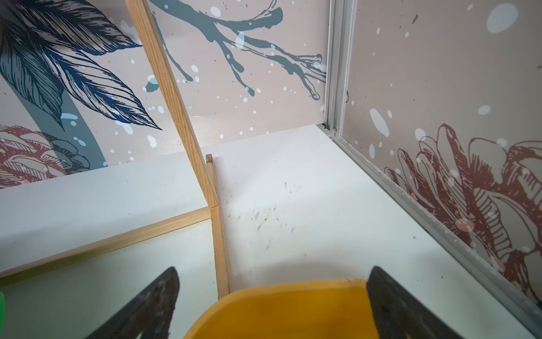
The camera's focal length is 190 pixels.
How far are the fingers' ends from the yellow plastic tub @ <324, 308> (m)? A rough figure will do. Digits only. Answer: 0.08
